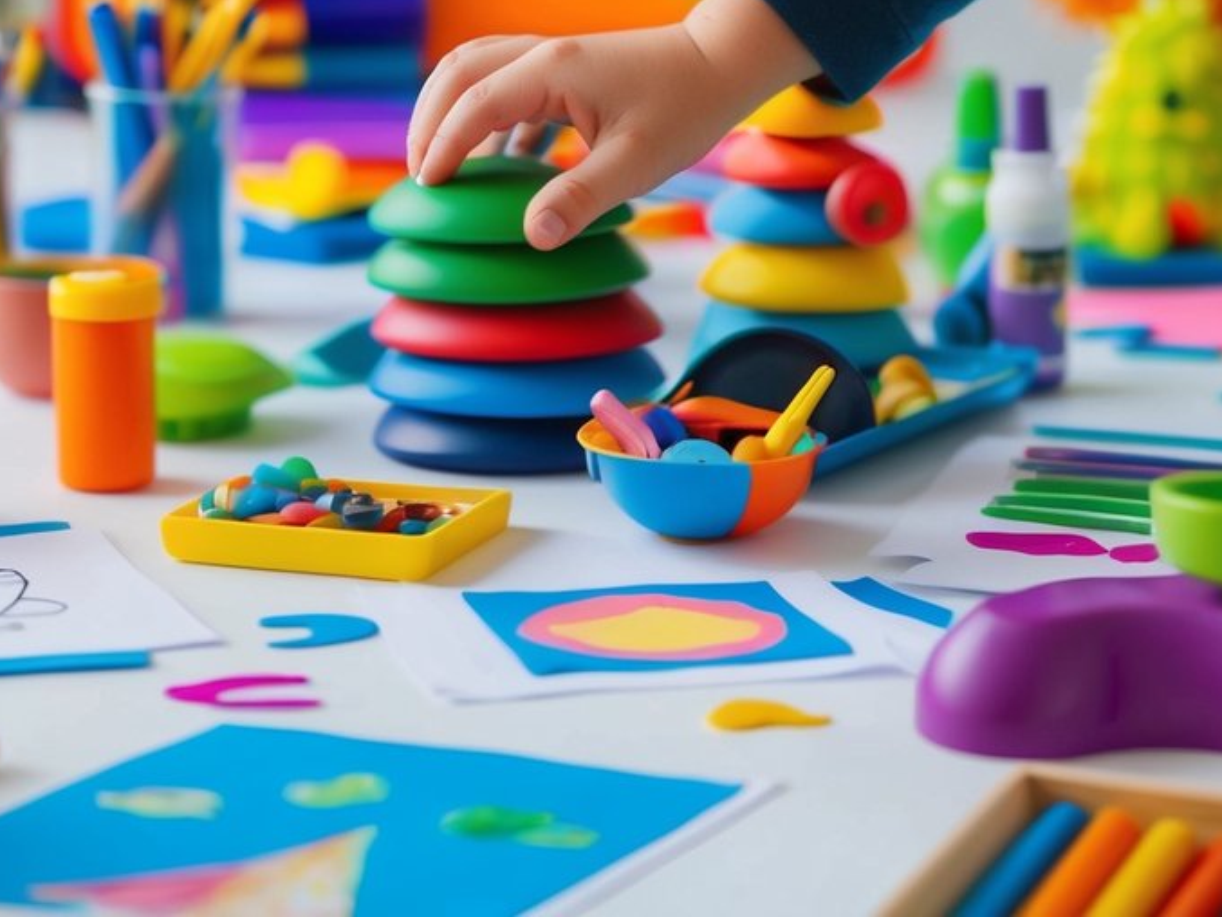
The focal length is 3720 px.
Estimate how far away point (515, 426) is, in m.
1.292
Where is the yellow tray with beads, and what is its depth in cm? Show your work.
Position in the image: (343, 542)
Edges: (163, 546), (504, 527)
Size in pixels = sqrt((504 - 163)^2 + (546 - 527)^2) = 342 px
Physical size ≈ 10.9 cm
Depth = focal length * physical size / size in pixels = 3720 * 10.9 / 342 = 118.6 cm
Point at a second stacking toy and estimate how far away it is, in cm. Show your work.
Position in the image: (500, 324)
Edges: (473, 159), (522, 472)
Size in pixels = sqrt((522 - 473)^2 + (472 - 159)^2) = 317 px
Physical size ≈ 11.0 cm
Depth = focal length * physical size / size in pixels = 3720 * 11.0 / 317 = 129.1 cm
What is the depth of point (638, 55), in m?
1.297
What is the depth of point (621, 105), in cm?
128.3
